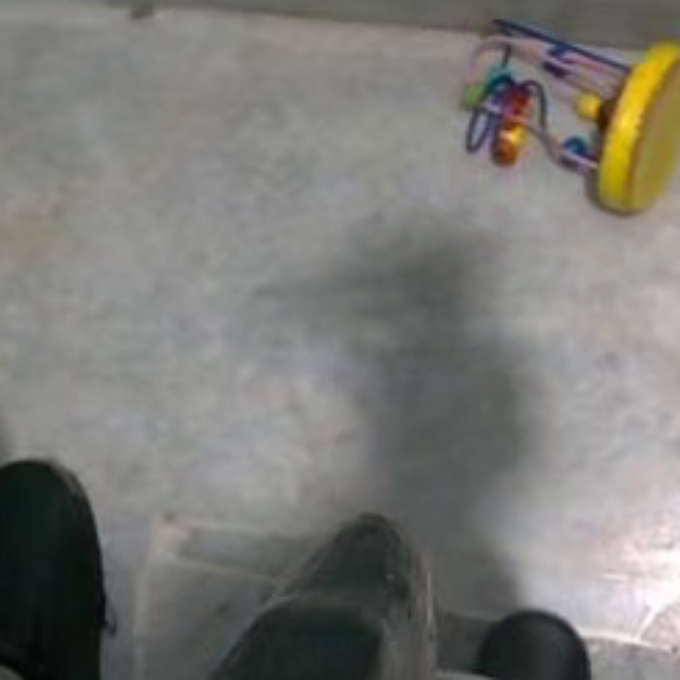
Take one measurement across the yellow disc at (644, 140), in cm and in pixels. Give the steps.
True size ≈ 8.5 cm
Endpoints: (623, 210), (674, 45)
Apparent size = sqrt((674 - 623)^2 + (210 - 45)^2) = 173 px
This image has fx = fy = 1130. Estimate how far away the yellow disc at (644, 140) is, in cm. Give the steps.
Depth = focal length * true size / apparent size = 1130 * 8.5 / 173 = 55.5 cm
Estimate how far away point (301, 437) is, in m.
0.665
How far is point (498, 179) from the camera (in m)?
0.655
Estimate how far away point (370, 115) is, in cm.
65.9
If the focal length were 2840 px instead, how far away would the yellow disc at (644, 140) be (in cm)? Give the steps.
Depth = focal length * true size / apparent size = 2840 * 8.5 / 173 = 139.5 cm
